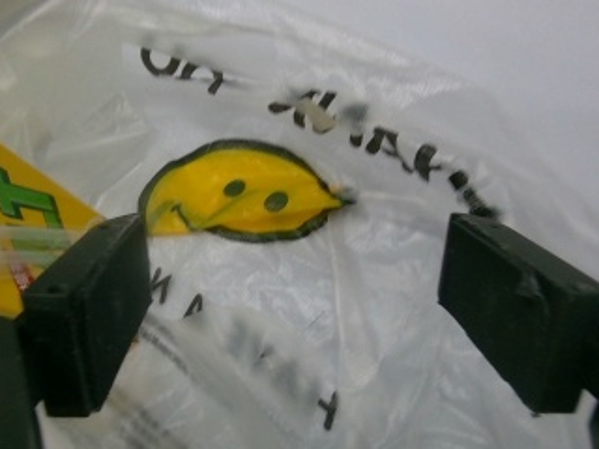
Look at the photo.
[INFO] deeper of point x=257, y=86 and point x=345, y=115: point x=257, y=86
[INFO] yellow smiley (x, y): x=238, y=199
